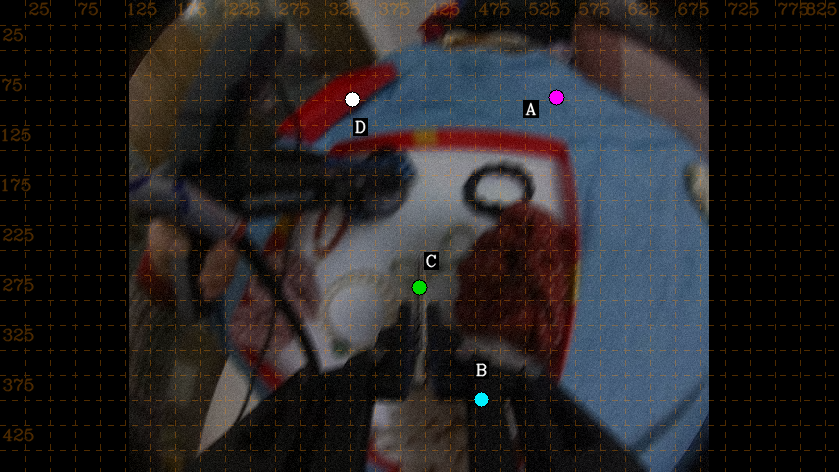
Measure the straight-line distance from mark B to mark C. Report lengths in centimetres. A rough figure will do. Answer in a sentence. The segment joining mark B and mark C has a length of 8 centimetres.
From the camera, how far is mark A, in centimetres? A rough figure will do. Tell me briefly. Mark A is at a depth of 17 centimetres.
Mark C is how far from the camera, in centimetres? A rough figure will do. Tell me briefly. The depth at mark C is 13 centimetres.
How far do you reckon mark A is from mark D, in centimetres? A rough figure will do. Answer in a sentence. Measured point to point, mark A and mark D are 30 centimetres apart.
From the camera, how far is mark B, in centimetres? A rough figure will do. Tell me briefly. The camera is separated from mark B by 5 centimetres.
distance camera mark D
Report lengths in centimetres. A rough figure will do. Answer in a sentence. The image puts mark D at a depth of 30 centimetres.
